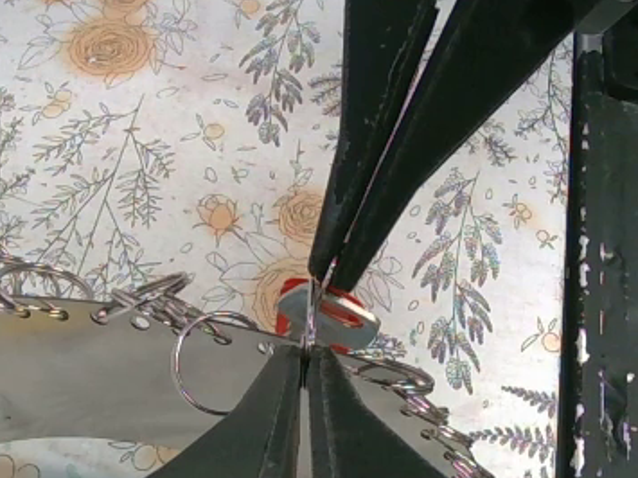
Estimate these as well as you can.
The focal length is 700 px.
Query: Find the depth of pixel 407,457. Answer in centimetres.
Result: 8.7cm
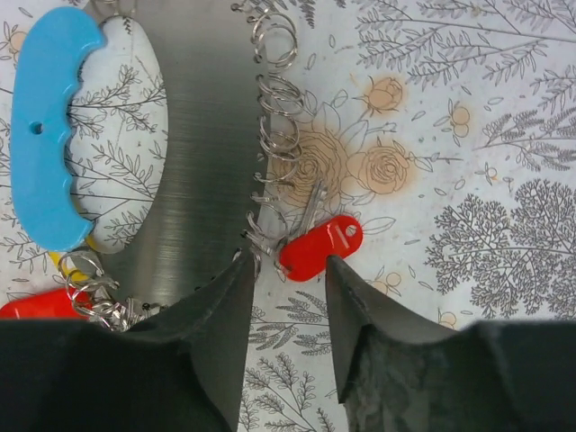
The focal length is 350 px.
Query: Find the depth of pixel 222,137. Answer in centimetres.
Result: 18.1cm
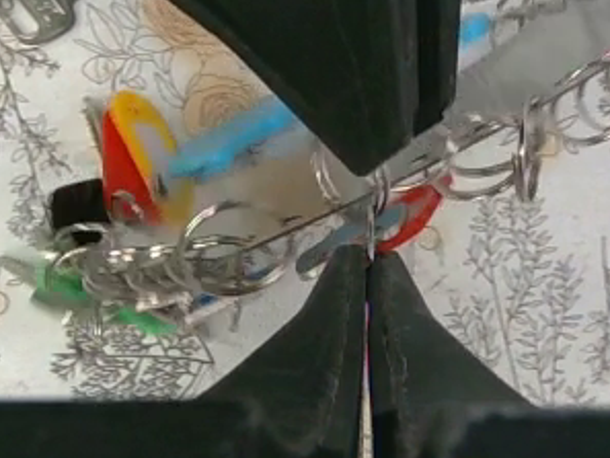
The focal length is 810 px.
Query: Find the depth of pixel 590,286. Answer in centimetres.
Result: 28.8cm
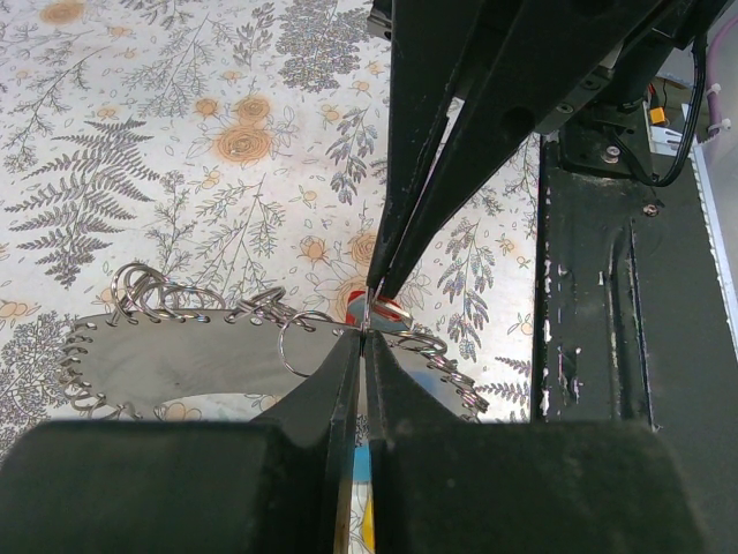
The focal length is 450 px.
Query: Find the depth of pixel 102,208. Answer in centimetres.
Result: 31.6cm
